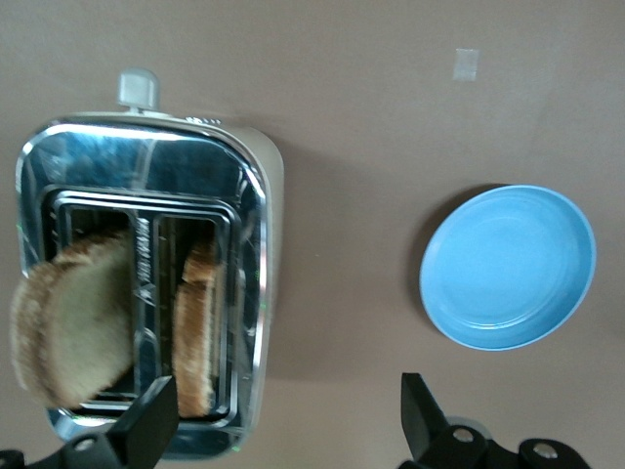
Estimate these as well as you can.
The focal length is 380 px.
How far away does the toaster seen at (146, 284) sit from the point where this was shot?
0.24 m
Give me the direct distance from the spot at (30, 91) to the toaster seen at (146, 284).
0.28 m
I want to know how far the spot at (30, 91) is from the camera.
0.37 m
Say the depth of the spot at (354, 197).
0.42 m
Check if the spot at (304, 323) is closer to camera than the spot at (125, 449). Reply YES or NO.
NO
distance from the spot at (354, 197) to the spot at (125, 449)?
0.34 m
